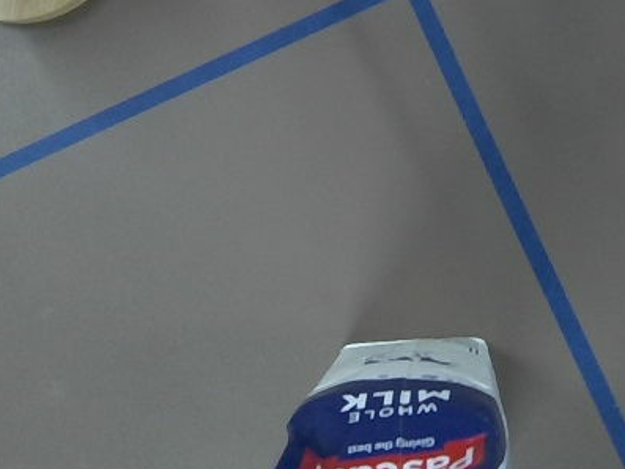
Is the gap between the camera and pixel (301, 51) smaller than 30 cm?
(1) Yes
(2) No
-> (2) No
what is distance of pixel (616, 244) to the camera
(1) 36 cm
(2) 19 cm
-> (1) 36 cm
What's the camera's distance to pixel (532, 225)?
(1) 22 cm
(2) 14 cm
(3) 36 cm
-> (3) 36 cm
